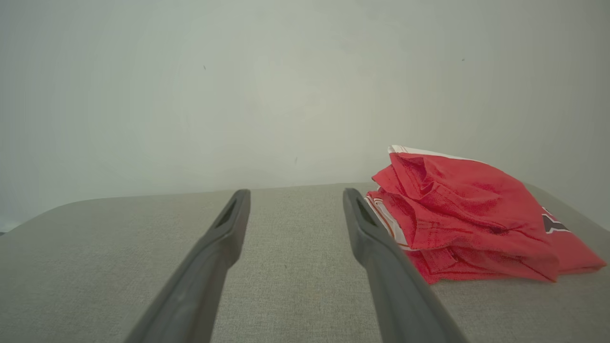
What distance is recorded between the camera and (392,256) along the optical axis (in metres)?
0.072

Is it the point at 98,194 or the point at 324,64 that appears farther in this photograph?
the point at 98,194

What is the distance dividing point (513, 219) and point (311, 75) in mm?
420

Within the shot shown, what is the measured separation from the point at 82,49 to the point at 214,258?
73.9 cm

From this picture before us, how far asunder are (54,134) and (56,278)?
579mm

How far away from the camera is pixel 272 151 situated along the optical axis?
1.853 ft

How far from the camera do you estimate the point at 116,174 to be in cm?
64.1

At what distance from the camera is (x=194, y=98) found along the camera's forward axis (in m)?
0.530

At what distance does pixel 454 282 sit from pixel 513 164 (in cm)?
46.2

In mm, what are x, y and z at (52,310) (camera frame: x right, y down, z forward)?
(-264, 124, 232)

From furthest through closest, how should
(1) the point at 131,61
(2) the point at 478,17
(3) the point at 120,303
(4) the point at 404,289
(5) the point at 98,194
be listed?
(5) the point at 98,194 → (1) the point at 131,61 → (2) the point at 478,17 → (3) the point at 120,303 → (4) the point at 404,289

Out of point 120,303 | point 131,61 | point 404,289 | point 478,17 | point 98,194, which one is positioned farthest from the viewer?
point 98,194

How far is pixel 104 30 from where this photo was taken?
48.9 cm

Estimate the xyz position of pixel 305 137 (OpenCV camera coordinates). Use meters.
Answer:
(0.002, -0.124, 0.541)

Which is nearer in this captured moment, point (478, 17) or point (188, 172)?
point (478, 17)

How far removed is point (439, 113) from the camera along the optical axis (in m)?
0.484

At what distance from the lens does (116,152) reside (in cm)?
61.1

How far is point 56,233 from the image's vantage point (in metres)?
0.356

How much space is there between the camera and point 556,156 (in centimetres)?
48.6

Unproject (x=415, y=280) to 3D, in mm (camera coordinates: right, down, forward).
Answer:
(30, 24, 64)

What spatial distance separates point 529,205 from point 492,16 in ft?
1.276

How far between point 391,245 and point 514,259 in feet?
0.657
